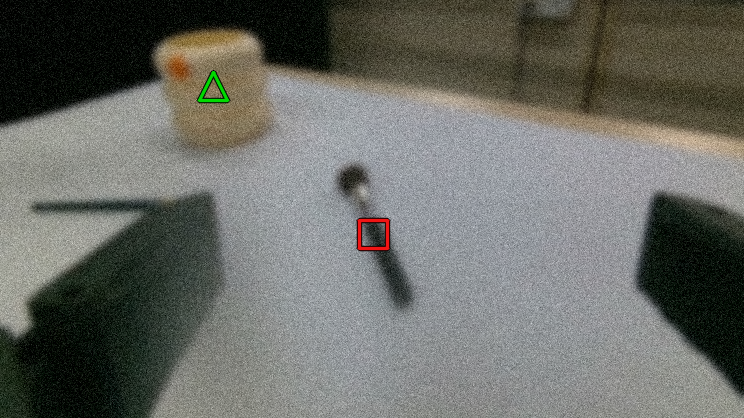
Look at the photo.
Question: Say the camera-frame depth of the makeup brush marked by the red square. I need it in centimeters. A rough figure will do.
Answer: ~29 cm

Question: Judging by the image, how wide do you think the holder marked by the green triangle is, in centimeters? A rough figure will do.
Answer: ~10 cm

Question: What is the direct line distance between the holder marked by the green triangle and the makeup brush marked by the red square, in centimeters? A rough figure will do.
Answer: ~23 cm

